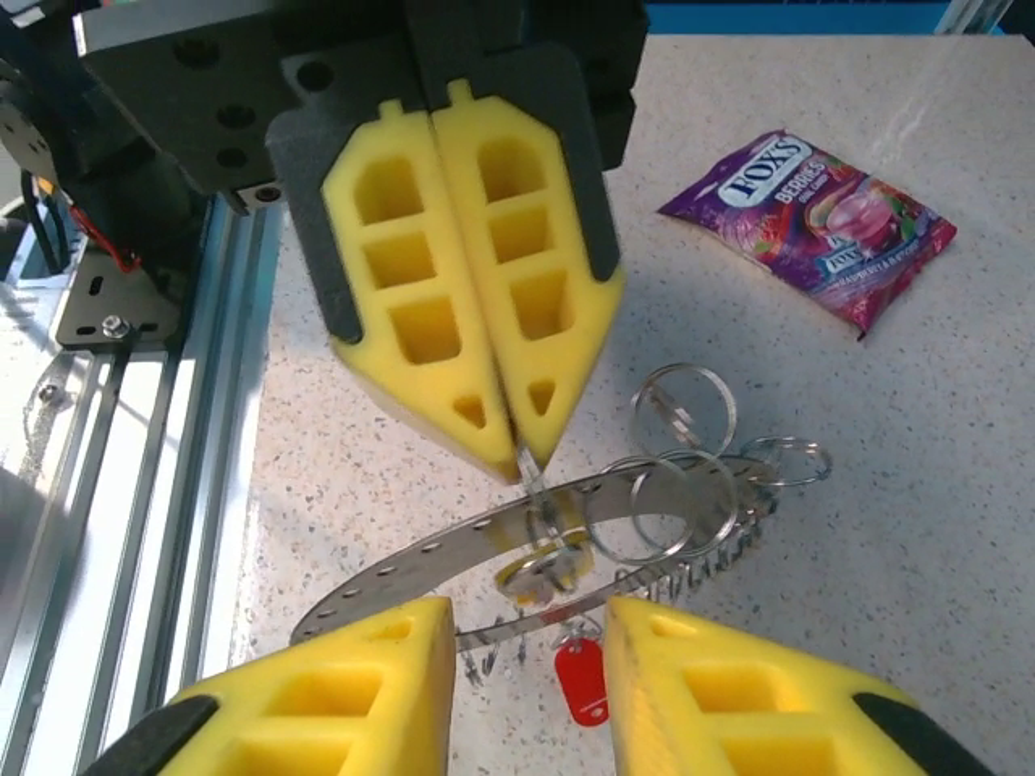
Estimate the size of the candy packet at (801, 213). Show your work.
Actual size ≈ 16.2 cm
Opposite edges: (718, 162), (909, 281)
Size in the image = sqrt((909 - 718)^2 + (281 - 162)^2) = 225 px
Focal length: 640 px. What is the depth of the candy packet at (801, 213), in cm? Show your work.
Distance = focal length * actual size / size in the image = 640 * 16.2 / 225 = 46.1 cm
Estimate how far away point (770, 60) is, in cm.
58.1
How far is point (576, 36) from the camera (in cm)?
13.4
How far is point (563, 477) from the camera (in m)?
0.345
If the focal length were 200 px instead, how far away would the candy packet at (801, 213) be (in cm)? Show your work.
Distance = focal length * actual size / size in the image = 200 * 16.2 / 225 = 14.4 cm
